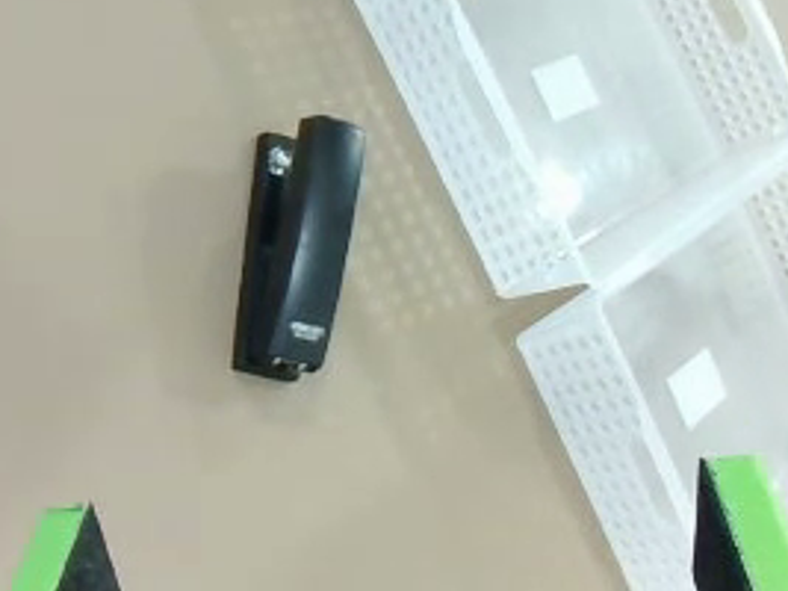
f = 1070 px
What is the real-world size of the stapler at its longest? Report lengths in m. 0.117 m
